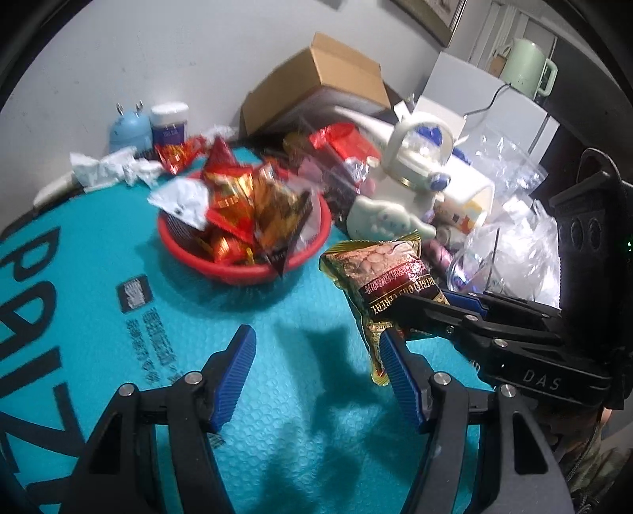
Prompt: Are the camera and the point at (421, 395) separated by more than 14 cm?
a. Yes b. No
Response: b

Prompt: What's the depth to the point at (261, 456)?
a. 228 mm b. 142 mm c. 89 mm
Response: b

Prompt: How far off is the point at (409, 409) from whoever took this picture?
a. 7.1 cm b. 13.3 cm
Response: a

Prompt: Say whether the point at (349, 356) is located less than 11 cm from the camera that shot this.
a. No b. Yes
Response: a

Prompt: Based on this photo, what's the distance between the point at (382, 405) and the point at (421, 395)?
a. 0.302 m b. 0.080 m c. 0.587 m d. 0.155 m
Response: d

